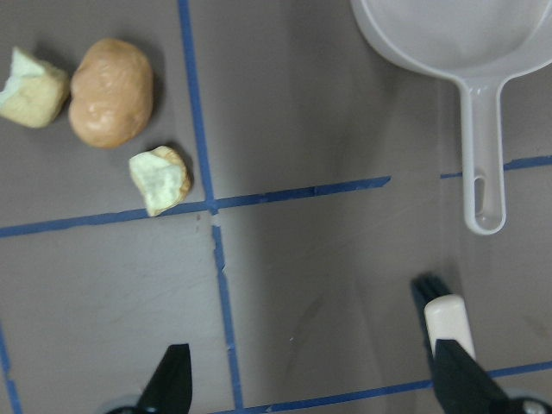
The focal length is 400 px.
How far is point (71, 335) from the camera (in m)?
0.427
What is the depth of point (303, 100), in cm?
39.3
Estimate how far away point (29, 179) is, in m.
0.394
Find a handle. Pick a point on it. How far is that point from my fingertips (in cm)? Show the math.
Where the fingertips would meet: at (309, 352), depth ≈ 16.0 cm
Handle: at (479, 95), depth ≈ 34.4 cm
Ahead = object depth - fingertip depth = 34.4 - 16.0 = 18.4 cm
Right of the fingertips ≈ 16.1 cm
Down from the fingertips ≈ -15.5 cm
Distance = √(ahead² + right² + down²) = √(18.4² + 16.1² + (-15.5)²) = 28.9 cm
